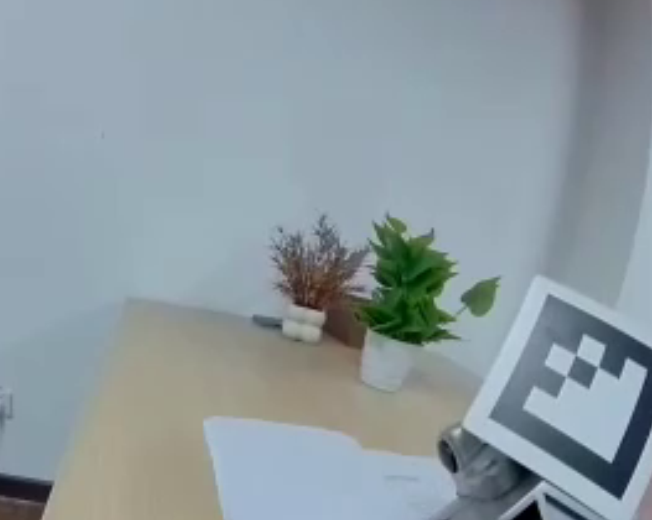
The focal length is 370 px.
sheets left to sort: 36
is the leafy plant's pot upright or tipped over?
upright
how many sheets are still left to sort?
36 sheets
How far off is the spot at [316, 484] from whoever took this picture?
About 0.294 m
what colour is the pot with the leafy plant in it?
white
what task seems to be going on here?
it's not clear, but the gripper seems to be working over the papers on the desk.
